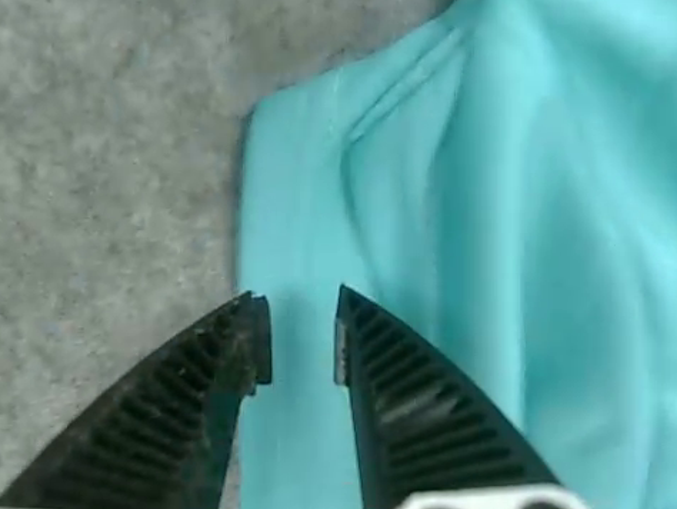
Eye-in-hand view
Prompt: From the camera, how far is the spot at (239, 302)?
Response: approximately 12.7 centimeters

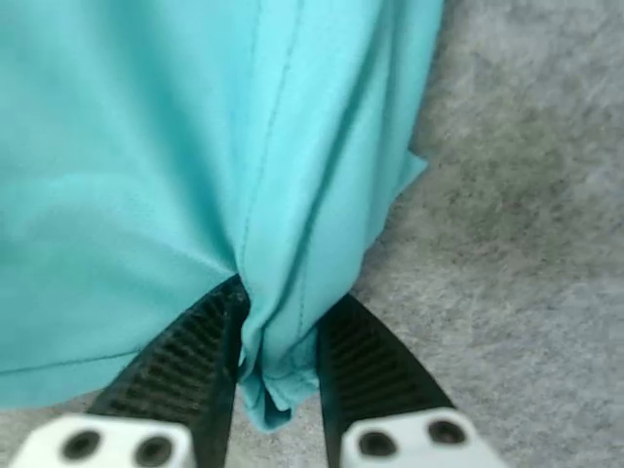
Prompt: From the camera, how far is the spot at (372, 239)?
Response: approximately 11.2 centimeters

